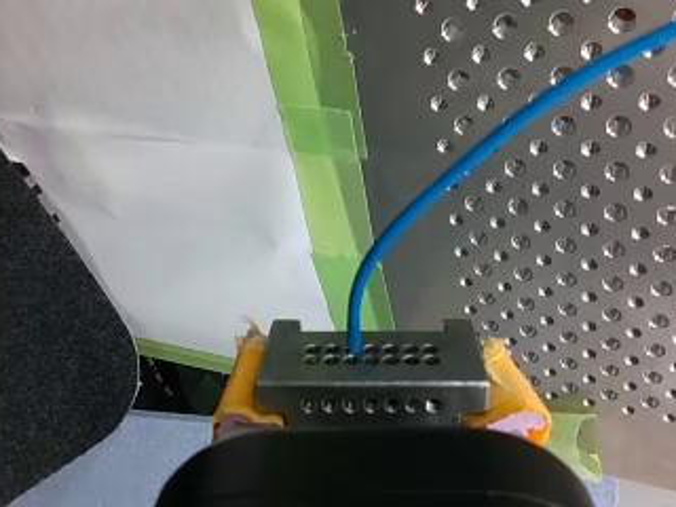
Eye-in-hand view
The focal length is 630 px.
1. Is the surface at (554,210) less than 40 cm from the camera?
Yep
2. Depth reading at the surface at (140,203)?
42.1 cm
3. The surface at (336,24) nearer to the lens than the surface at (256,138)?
Yep
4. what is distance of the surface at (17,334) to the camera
49.3 cm
